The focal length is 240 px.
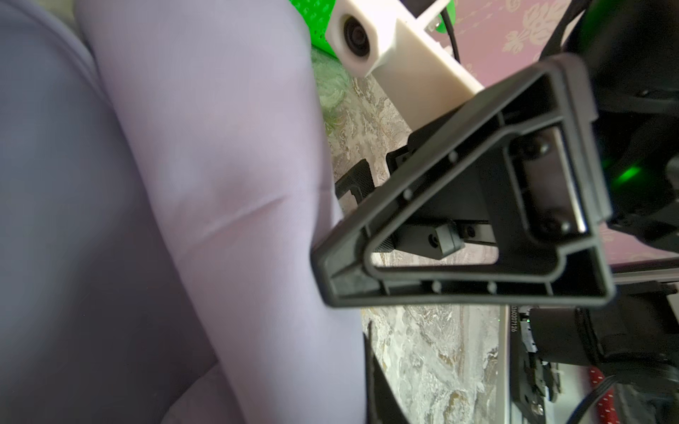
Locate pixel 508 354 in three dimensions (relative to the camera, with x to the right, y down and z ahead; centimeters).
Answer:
(22.3, 17.8, 30.9)

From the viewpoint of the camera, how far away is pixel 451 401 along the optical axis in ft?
0.700

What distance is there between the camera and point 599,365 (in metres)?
0.280

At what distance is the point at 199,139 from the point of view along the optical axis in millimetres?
70

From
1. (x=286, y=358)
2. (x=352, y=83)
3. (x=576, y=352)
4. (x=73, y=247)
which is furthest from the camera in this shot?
(x=576, y=352)

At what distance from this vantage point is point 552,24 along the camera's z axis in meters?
0.383

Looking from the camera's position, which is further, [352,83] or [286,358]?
[352,83]

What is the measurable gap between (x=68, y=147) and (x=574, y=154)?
166mm

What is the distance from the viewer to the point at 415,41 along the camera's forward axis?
0.123 m

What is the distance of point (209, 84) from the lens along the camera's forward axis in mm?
71

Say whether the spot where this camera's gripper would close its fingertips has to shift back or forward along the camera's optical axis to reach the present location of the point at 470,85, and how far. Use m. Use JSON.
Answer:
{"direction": "forward", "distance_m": 0.022}

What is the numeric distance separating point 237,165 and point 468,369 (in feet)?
0.957

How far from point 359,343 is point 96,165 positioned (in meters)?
0.108

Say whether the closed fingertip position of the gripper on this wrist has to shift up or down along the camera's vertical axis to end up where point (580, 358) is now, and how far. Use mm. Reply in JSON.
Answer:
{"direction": "down", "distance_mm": 124}

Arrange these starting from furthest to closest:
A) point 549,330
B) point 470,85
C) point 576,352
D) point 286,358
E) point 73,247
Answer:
point 549,330
point 576,352
point 470,85
point 73,247
point 286,358

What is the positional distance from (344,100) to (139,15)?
191 mm

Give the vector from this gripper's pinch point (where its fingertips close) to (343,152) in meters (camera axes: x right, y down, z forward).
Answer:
(0.006, -0.098, 0.124)

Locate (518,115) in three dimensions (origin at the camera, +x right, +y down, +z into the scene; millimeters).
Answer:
(59, -29, 78)

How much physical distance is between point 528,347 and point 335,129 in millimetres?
372

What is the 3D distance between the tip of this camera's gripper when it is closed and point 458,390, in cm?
20.6

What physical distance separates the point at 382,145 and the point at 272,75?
0.663 feet

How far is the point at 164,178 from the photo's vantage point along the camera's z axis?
0.070 metres

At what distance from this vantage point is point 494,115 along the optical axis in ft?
0.244

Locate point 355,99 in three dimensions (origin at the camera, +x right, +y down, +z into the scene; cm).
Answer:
(2.0, -11.0, 25.7)

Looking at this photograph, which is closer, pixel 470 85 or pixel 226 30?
pixel 226 30

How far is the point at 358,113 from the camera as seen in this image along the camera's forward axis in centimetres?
25.3

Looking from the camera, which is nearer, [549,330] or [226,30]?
[226,30]
